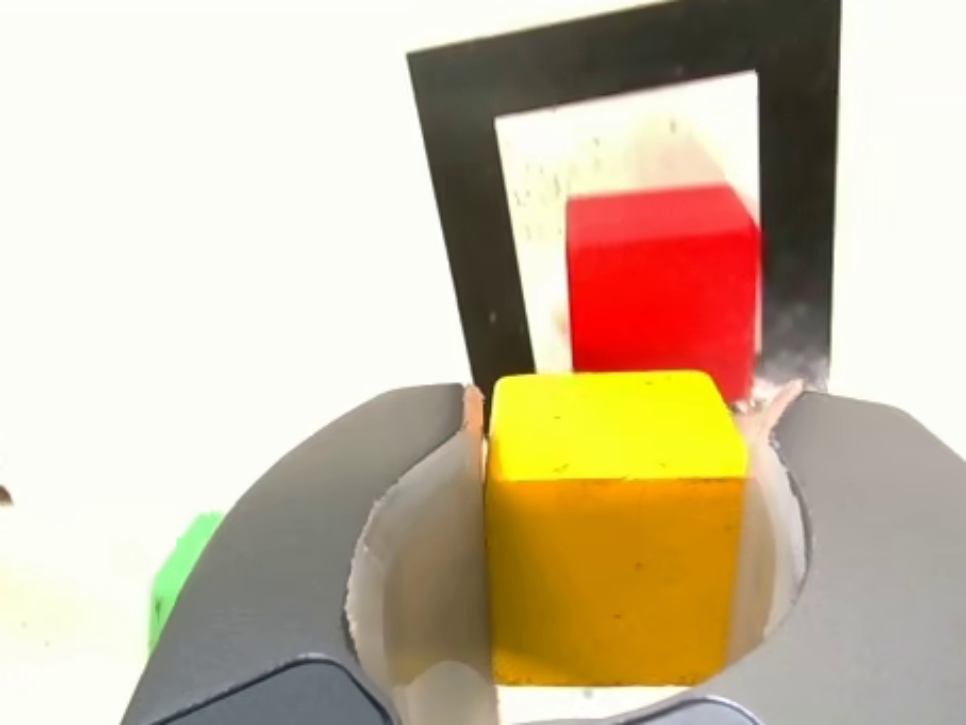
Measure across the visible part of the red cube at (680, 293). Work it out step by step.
Actual size ≈ 4.0 cm
Edges: (569, 293), (758, 293)
Size in the image = 758 - 569 = 189 px
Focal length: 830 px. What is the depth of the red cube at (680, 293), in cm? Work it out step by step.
Depth = focal length * actual size / size in the image = 830 * 4.0 / 189 = 17.6 cm
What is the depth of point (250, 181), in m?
0.212
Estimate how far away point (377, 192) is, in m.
0.210
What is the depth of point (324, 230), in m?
0.217
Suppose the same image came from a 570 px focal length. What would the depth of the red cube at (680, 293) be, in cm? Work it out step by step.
Depth = focal length * actual size / size in the image = 570 * 4.0 / 189 = 12.1 cm
